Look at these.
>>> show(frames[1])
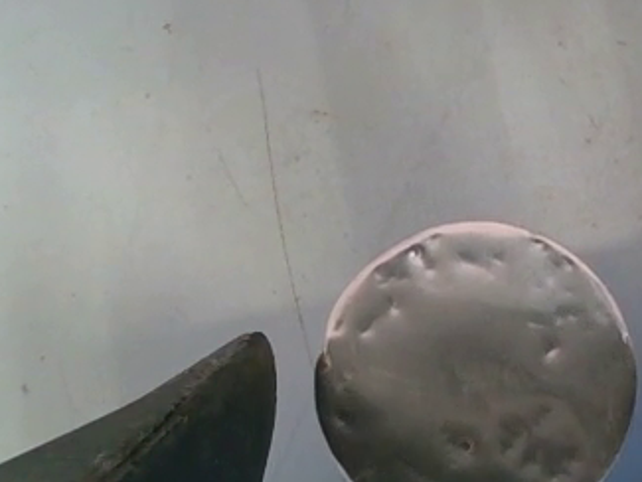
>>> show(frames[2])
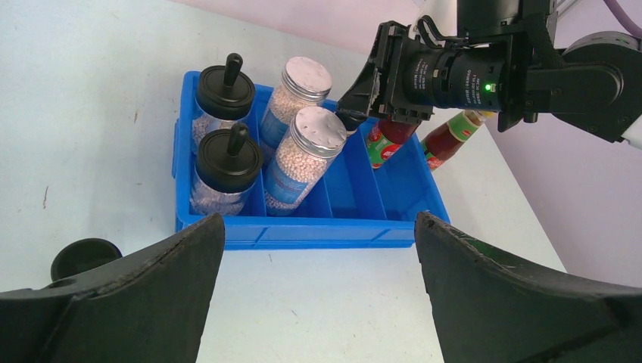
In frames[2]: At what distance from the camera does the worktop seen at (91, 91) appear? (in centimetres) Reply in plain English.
The camera is separated from the worktop seen at (91, 91) by 40.6 cm.
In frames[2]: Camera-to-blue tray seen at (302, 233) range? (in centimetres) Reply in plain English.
The estimated depth of the blue tray seen at (302, 233) from the camera is 37.8 cm.
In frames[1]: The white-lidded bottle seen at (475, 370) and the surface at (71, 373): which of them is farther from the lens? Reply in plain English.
Depth comparison of the white-lidded bottle seen at (475, 370) and the surface at (71, 373): the farther is the surface at (71, 373).
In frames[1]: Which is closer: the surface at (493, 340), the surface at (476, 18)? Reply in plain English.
Between the surface at (493, 340) and the surface at (476, 18), the lens is nearest to the surface at (493, 340).
